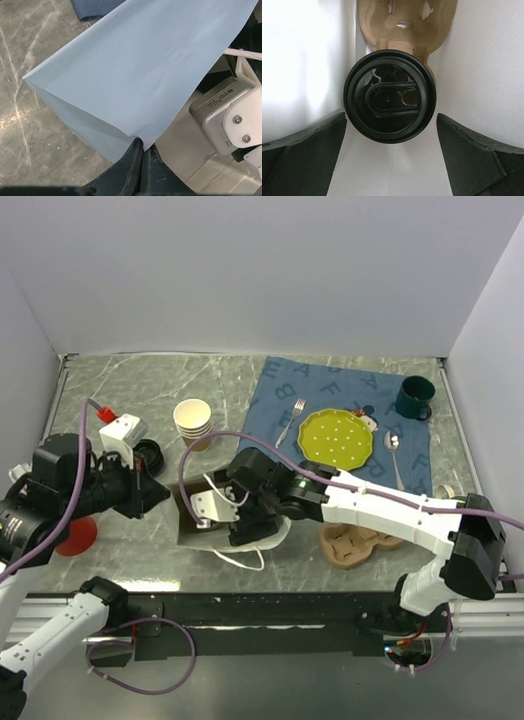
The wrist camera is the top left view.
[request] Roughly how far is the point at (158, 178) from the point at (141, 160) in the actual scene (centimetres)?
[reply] The distance is about 2.2 cm.
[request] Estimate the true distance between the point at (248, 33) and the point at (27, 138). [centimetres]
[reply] Somewhere around 33.7 cm.
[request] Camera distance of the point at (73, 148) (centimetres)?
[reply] Around 40.9 cm.
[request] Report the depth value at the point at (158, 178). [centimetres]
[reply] Depth: 8.5 cm.
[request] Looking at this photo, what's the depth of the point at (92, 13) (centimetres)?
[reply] The camera is 43.9 cm from the point at (92, 13).
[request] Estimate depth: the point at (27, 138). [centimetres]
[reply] Close to 39.4 cm.
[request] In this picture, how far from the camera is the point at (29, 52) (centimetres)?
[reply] Depth: 41.5 cm.
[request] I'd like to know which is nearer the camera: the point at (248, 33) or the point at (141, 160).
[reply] It's the point at (141, 160).
